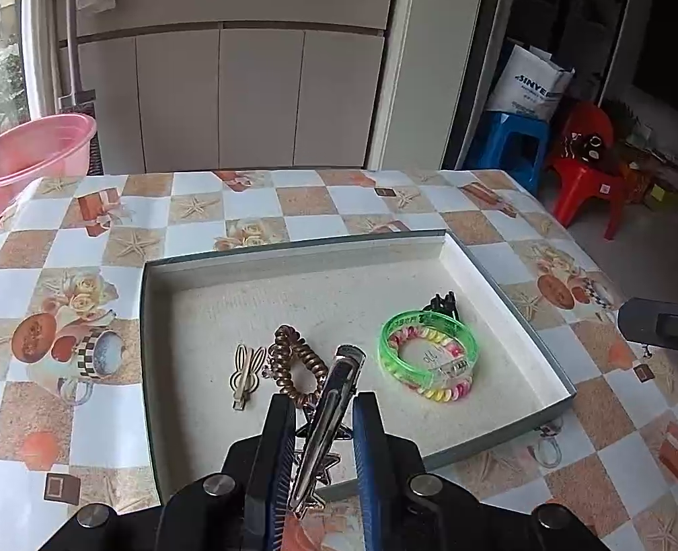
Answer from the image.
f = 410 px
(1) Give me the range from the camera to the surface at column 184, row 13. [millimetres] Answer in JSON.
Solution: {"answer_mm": 1084}
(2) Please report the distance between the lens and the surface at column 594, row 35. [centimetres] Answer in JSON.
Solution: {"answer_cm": 158.5}
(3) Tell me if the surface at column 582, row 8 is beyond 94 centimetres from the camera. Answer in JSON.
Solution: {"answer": true}
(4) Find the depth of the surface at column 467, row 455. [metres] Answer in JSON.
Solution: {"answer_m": 0.249}
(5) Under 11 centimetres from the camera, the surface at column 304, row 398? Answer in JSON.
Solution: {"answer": false}
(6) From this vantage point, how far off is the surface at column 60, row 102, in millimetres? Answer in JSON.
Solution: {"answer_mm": 1059}
